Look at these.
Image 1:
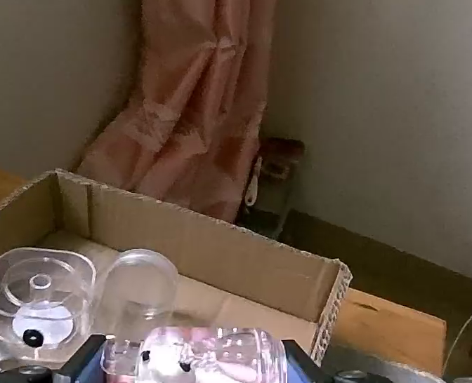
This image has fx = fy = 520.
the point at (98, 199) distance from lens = 412 mm
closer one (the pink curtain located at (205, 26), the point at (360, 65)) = The pink curtain located at (205, 26)
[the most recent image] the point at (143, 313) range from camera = 369 mm
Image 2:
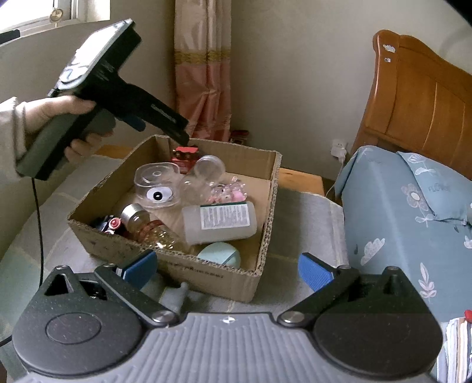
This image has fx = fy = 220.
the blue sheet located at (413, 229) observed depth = 499 mm
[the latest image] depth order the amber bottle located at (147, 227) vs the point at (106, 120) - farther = The amber bottle located at (147, 227)
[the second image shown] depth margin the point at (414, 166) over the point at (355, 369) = 662 mm
